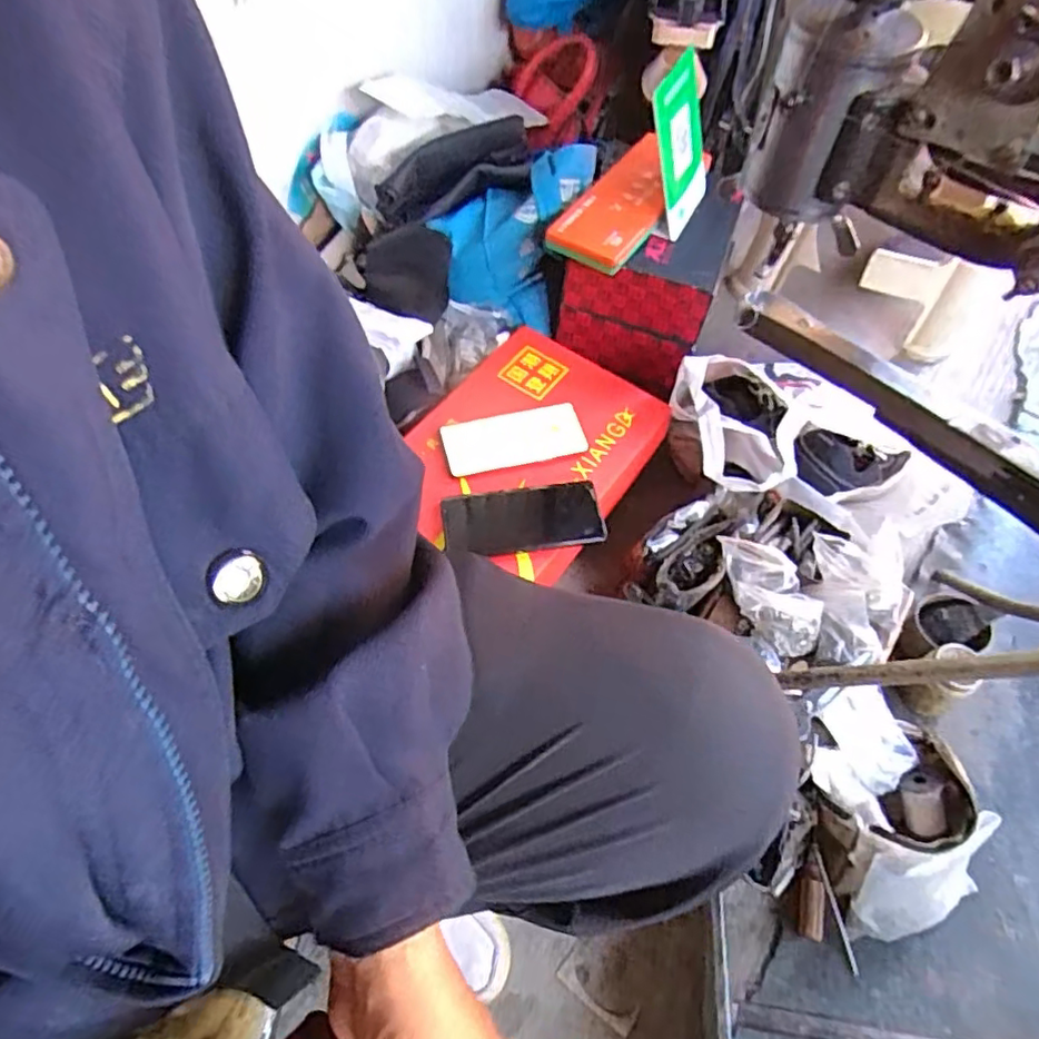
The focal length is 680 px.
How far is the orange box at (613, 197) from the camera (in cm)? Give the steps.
Edge pixels: (546, 245), (656, 139)
Physical size across the line of sight ≈ 18.2 cm
Apparent size = sqrt((656 - 546)^2 + (245 - 139)^2) = 153 px
Depth = focal length * physical size / apparent size = 680 * 18.2 / 153 = 80.9 cm
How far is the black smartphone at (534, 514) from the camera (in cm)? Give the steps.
Edge pixels: (442, 530), (599, 511)
Physical size across the line of sight ≈ 16.9 cm
Apparent size = sqrt((599 - 442)^2 + (530 - 511)^2) = 158 px
Depth = focal length * physical size / apparent size = 680 * 16.9 / 158 = 72.7 cm
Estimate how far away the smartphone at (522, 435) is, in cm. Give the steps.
Edge pixels: (444, 454), (582, 427)
Physical size across the line of sight ≈ 16.1 cm
Apparent size = sqrt((582 - 444)^2 + (454 - 427)^2) = 141 px
Depth = focal length * physical size / apparent size = 680 * 16.1 / 141 = 77.6 cm
